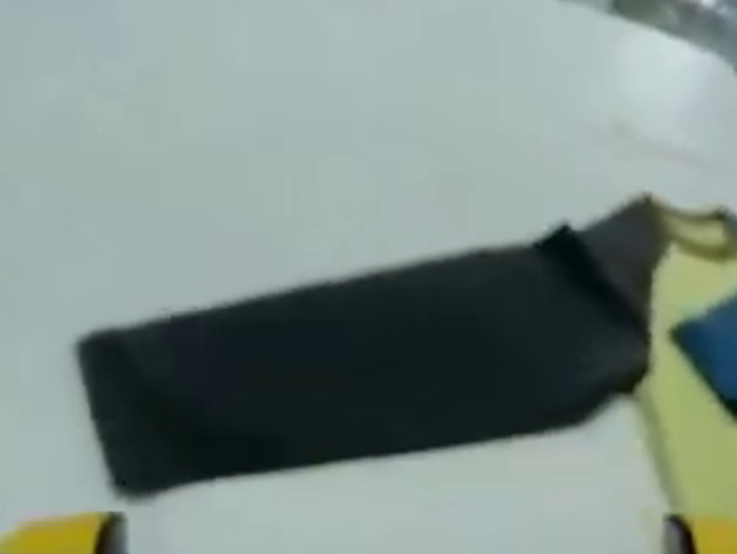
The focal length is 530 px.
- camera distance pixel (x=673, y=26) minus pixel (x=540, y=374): 183.9 centimetres
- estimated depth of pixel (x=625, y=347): 30.5 centimetres
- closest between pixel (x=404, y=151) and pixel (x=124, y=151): pixel (x=124, y=151)
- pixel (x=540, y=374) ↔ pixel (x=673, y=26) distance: 266.0 centimetres
